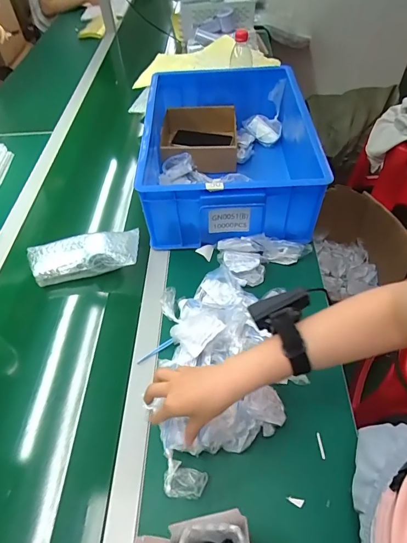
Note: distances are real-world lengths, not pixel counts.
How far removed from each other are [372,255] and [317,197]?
0.886m

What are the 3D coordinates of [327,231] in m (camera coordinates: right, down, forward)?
(0.513, -0.165, 1.500)

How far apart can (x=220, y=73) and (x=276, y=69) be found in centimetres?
13.6

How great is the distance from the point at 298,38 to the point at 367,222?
2.609ft

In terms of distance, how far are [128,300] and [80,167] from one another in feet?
3.035

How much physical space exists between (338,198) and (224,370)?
3.533 ft

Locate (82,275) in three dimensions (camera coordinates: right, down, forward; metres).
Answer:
(-0.236, 0.008, 0.706)

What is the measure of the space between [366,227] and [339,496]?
3.677 ft

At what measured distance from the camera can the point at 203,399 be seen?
404mm

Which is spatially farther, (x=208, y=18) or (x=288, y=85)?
(x=208, y=18)

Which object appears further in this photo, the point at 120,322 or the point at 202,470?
the point at 120,322

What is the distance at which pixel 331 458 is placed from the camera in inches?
19.39

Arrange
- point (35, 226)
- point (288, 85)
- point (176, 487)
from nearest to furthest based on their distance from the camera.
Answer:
point (176, 487), point (288, 85), point (35, 226)

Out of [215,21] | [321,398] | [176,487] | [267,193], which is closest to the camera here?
[176,487]

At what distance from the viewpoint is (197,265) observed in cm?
74.0

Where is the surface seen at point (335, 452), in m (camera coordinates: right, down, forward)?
(0.181, 0.249, 0.496)

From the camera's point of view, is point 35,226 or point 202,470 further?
point 35,226

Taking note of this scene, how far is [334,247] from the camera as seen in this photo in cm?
152.1

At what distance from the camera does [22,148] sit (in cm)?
105.5

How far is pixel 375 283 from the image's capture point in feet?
4.687

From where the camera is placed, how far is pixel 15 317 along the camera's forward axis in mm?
1074

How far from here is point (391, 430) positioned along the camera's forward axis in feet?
1.477

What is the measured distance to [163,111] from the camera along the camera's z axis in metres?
0.930
